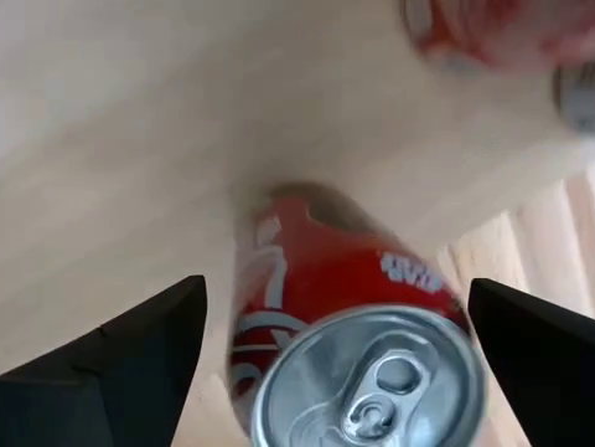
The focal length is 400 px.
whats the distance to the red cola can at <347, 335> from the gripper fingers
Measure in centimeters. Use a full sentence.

Measured from the fingertips, the red cola can at <347, 335> is 2.9 cm away.

